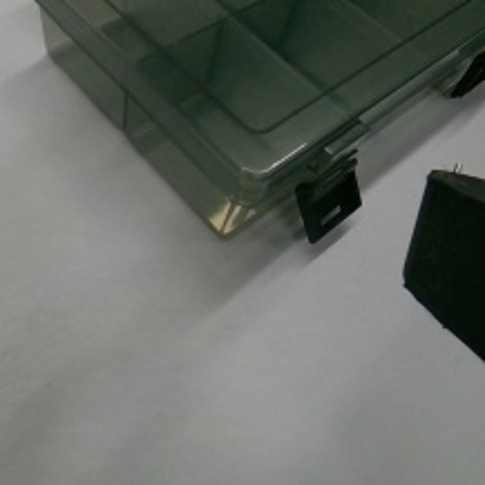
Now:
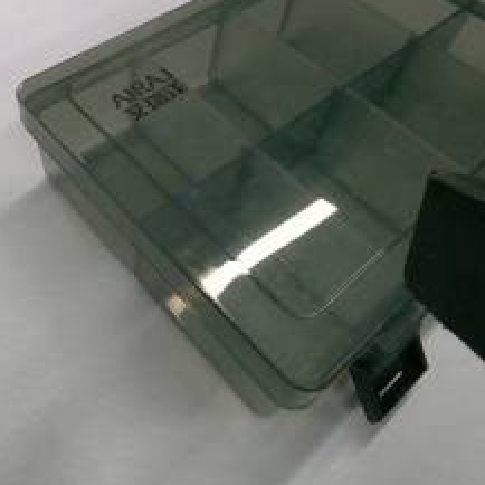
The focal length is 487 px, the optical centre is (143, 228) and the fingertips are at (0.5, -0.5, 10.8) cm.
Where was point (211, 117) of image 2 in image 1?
out of view
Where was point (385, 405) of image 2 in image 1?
[324, 230]
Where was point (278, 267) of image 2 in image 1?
[242, 99]
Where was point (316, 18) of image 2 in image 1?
out of view
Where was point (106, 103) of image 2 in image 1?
out of view
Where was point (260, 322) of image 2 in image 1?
[222, 133]
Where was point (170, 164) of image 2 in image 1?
[158, 23]
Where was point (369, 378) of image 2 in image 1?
[311, 200]
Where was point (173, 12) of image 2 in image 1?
out of view
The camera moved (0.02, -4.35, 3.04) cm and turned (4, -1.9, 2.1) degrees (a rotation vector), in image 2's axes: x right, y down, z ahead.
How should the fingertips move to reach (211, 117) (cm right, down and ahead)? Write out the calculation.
Match in image 1: out of view, so can't triangulate
Depth ≈ 16.8 cm
Right of the camera = (x − centre x) × depth / focal length = (211 − 143) × 16.8 / 487 = 2.3 cm
Down from the camera = (y − centre y) × depth / focal length = (117 − 228) × 16.8 / 487 = -3.8 cm
From the fingertips = (right, down, depth) − fingertips = (2.3, -3.8, 16.8) − (0.5, -0.5, 10.8) = (1.8, -3.3, 6.0) cm
Between the fingers? no
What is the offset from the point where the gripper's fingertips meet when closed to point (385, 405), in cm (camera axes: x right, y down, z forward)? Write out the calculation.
Match in image 1: (324, 230)
Lens distortion: small
Without the rotation = (324, 230) rotated by (-4, 1.9, -2.1) degrees = (344, 257)
Parallax in y = 257 − 405 = -148 px
Pixels from centre = 257 − 228 = 29 px
Depth = (focal length × move down − pixels from centre × move ahead) / parallax = (487 × (-4.35) − 29 × 3.04) / (-148) = (-2118.45 − 88.16) / (-148) = -2206.61 / (-148) = 14.9 cm
Right of the camera = (x − centre x) × depth / focal length = (385 − 143) × 14.9 / 487 = 7.4 cm
Down from the camera = (y − centre y) × depth / focal length = (405 − 228) × 14.9 / 487 = 5.4 cm
From the fingertips = (right, down, depth) − fingertips = (7.4, 5.4, 14.9) − (0.5, -0.5, 10.8) = (6.9, 5.9, 4.1) cm
Between the fingers? no
